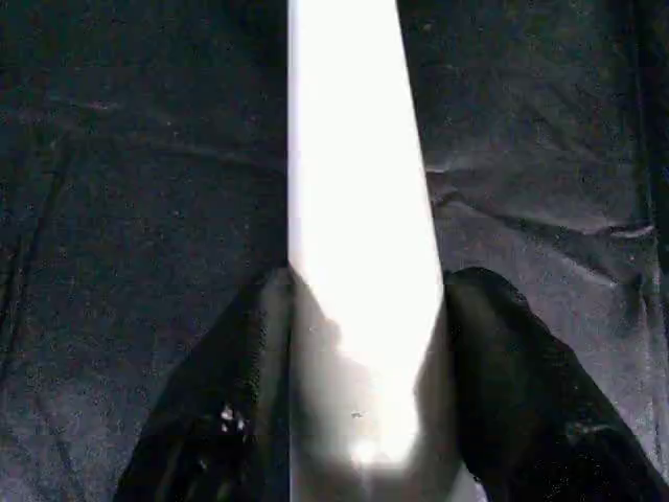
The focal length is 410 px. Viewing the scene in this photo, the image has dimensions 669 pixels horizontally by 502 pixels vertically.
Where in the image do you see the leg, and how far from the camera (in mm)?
(355, 208), 102 mm

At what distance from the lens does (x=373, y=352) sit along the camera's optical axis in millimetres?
87

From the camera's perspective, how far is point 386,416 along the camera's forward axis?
0.082 metres

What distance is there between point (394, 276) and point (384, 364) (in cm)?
2.0

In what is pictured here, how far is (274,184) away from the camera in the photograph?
0.490 feet

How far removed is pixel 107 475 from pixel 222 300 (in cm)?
5.9

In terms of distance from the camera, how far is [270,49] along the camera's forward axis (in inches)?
6.54

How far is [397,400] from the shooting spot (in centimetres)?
8.3

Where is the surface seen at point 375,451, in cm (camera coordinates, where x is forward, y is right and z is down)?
(8.0, 0.8, 3.8)

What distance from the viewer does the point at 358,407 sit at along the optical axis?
0.084 metres

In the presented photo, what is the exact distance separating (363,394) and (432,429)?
16mm

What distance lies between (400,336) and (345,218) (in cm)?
3.2

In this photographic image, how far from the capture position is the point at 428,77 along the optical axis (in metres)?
0.168

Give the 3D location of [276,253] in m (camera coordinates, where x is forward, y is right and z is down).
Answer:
(0.141, -0.020, -0.001)

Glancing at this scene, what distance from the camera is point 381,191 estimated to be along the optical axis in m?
0.104
